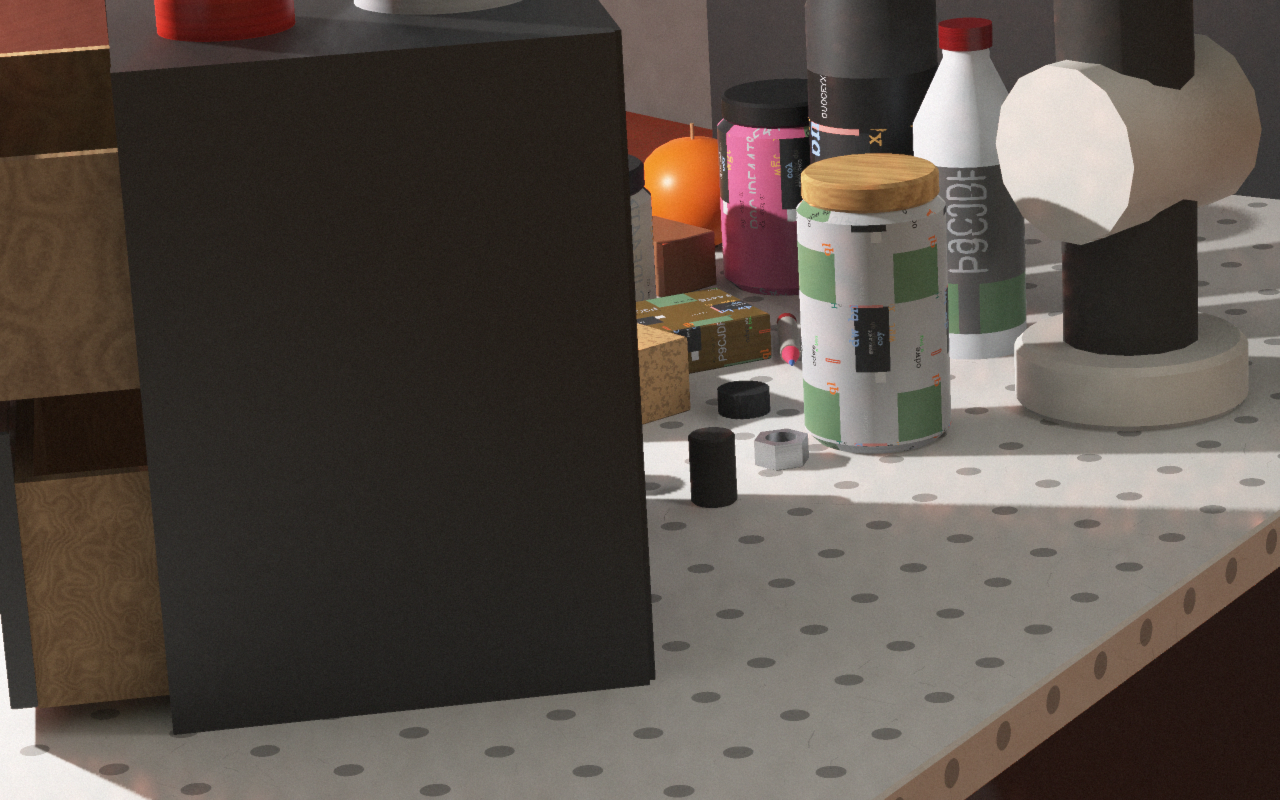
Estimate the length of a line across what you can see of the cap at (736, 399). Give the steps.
Real span ≈ 2.8 cm
Edges: (718, 399), (769, 399)
Span in pixels = 769 - 718 = 51 px
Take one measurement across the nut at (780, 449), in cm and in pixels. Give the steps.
Real span ≈ 2.8 cm
Edges: (754, 451), (808, 447)
Span in pixels = √((808 - 754)² + (451 - 447)²) = 54 px
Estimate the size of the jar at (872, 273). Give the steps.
Real span ≈ 15.7 cm
Edges: (869, 154), (878, 453)
Span in pixels = √((878 - 869)² + (453 - 154)²) = 299 px
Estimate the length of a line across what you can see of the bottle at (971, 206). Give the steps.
Real span ≈ 19.3 cm
Edges: (948, 19), (991, 357)
Span in pixels = √((991 - 948)² + (357 - 19)²) = 341 px
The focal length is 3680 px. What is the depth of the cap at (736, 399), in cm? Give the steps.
Distance = focal length × real span / span in pixels = 3680 × 2.8 / 51 = 202.0 cm
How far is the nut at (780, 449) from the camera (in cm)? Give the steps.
Distance = focal length × real span / span in pixels = 3680 × 2.8 / 54 = 190.8 cm
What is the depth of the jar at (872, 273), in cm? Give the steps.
Distance = focal length × real span / span in pixels = 3680 × 15.7 / 299 = 193.2 cm
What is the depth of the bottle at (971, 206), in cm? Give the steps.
Distance = focal length × real span / span in pixels = 3680 × 19.3 / 341 = 208.3 cm
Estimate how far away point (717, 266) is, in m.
2.300
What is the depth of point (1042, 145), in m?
1.933
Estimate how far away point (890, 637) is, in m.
1.676
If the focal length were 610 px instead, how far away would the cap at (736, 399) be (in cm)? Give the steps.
Distance = focal length × real span / span in pixels = 610 × 2.8 / 51 = 33.5 cm
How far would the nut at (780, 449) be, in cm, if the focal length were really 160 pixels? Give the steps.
Distance = focal length × real span / span in pixels = 160 × 2.8 / 54 = 8.3 cm
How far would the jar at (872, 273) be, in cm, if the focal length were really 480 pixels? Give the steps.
Distance = focal length × real span / span in pixels = 480 × 15.7 / 299 = 25.2 cm
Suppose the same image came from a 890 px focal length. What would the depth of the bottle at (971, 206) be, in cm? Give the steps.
Distance = focal length × real span / span in pixels = 890 × 19.3 / 341 = 50.4 cm
